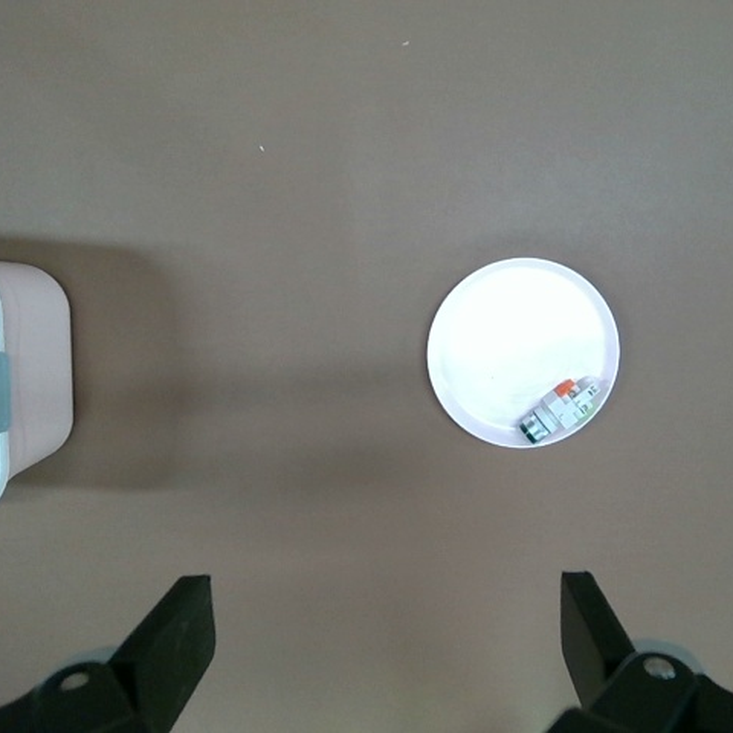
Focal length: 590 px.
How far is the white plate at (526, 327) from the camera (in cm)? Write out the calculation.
Actual span ≈ 18.4 cm
Opposite edges: (428, 352), (619, 352)
Span in pixels = 619 - 428 = 191 px
Distance = focal length · actual span / span in pixels = 590 · 18.4 / 191 = 56.8 cm
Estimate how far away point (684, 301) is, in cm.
57.2
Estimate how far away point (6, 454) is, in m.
0.475
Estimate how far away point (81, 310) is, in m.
0.598
